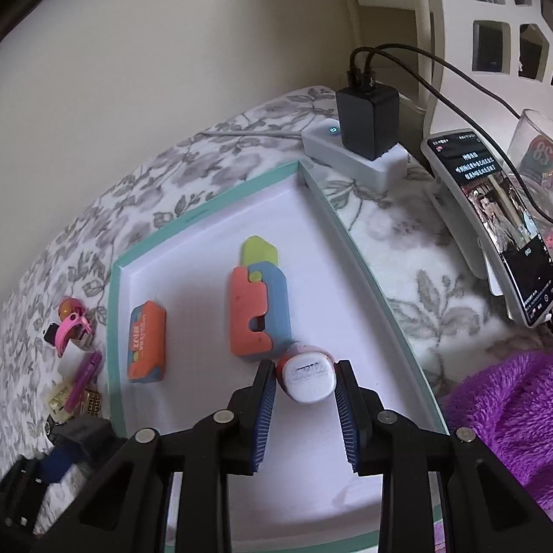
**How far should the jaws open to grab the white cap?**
2.0 cm.

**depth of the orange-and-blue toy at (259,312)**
17.3 cm.

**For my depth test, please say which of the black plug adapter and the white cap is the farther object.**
The black plug adapter.

